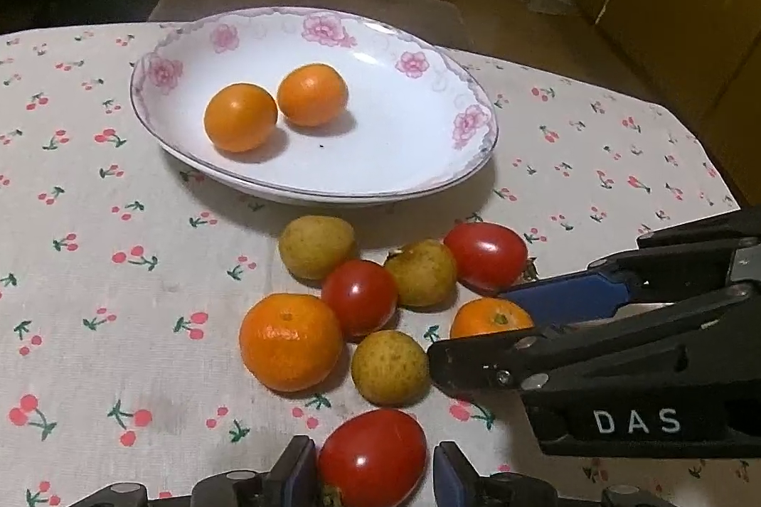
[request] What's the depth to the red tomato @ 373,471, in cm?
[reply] 14.1
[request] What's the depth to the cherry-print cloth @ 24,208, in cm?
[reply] 19.7
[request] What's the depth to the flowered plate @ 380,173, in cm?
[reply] 25.1
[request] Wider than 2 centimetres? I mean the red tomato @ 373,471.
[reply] Yes.
